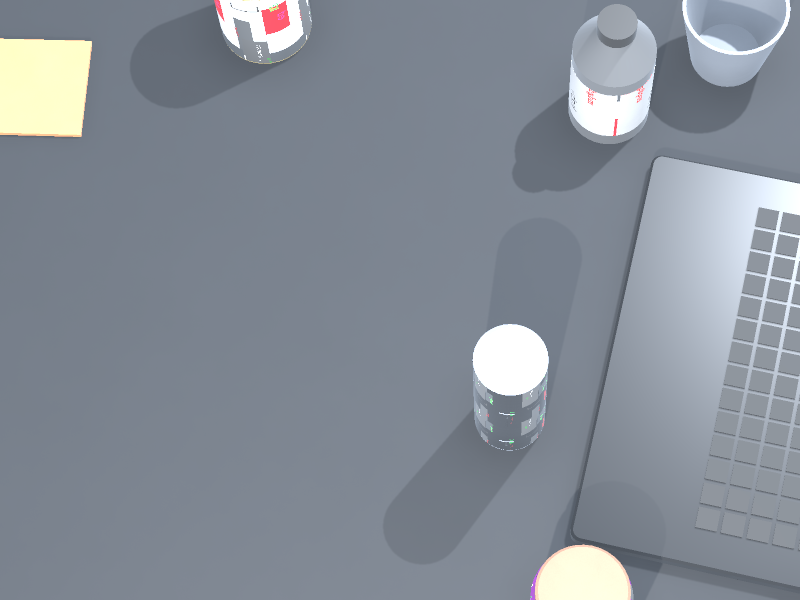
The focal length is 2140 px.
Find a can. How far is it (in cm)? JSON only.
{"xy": [510, 386], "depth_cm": 148.3}
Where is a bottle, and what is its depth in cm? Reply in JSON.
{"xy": [611, 76], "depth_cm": 160.1}
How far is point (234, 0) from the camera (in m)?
1.643
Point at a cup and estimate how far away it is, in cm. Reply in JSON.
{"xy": [732, 35], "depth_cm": 172.4}
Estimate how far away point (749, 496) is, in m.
1.571
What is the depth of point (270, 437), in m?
1.618
